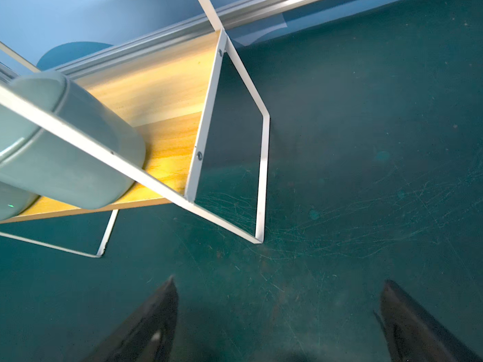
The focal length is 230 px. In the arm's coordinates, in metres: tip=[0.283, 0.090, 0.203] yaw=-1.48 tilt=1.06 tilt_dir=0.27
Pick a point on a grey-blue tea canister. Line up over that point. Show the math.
Grey-blue tea canister: pixel (8, 149)
Spot straight below the gripper: (328, 318)
Error right in the picture ≈ -0.158 m
Error up in the picture ≈ 0.076 m
Picture right, in the arm's axes = (cos(yaw), sin(yaw)) = (cos(-1.48), sin(-1.48)) = (0.091, -0.996)
Picture up, in the arm's axes = (-sin(yaw), cos(yaw)) = (0.996, 0.091)
Move = error right * picture right + error up * picture up = -0.158 * (0.091, -0.996) + 0.076 * (0.996, 0.091) = (0.061, 0.164) m
New position = tip + move = (0.283, 0.090) + (0.061, 0.164) = (0.344, 0.254) m
Distance to move = sqrt(0.061^2 + 0.164^2) = 0.175 m
Lined up before moving (within 0.02 m)? 0.175 >= 0.02, so no
